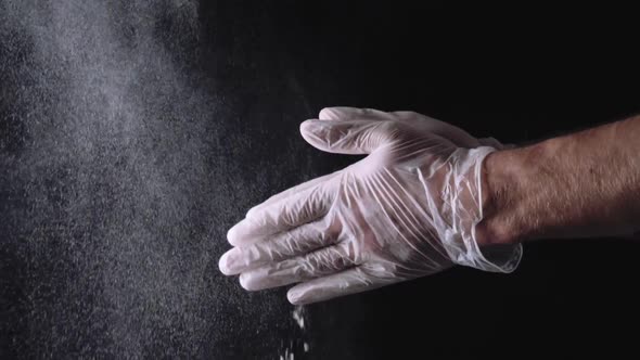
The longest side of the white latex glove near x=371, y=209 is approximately 21.5 cm.
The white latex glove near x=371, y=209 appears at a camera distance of 55.0 cm.
